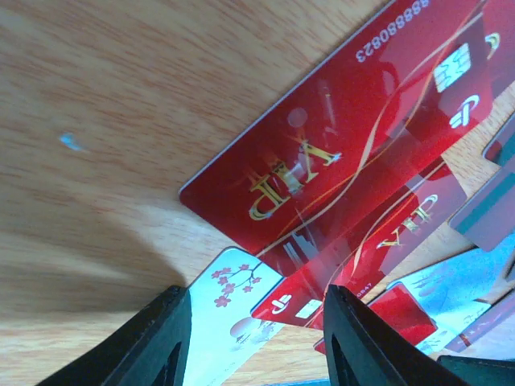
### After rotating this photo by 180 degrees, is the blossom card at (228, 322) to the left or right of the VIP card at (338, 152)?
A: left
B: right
B

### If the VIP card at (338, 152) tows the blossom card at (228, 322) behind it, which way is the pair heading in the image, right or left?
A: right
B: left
A

